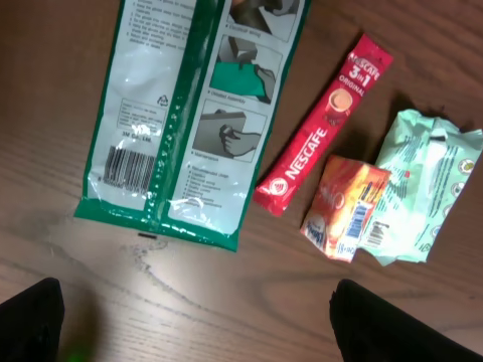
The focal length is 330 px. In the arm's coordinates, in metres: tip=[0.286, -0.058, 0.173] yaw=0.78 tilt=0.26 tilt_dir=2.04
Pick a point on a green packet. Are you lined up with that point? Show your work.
Green packet: at (171, 111)
Where the gripper would land: (176, 179)
Offset right in the image ≈ -0.004 m
Offset up in the image ≈ 0.053 m
Image right, in the arm's axes = (cos(yaw), sin(yaw)) = (cos(0.78), sin(0.78)) = (0.711, 0.703)
Image up, in the arm's axes = (-sin(yaw), cos(yaw)) = (-0.703, 0.711)
Move = offset right × image right + offset up × image up = -0.004 × (0.711, 0.703) + 0.053 × (-0.703, 0.711) = (-0.040, 0.035) m
Target = tip + move = (0.286, -0.058) + (-0.040, 0.035) = (0.246, -0.023) m
Distance to move = √((-0.040)² + 0.035²) = 0.053 m
Lined up (within 0.02 m)? 0.053 ≥ 0.02, so no
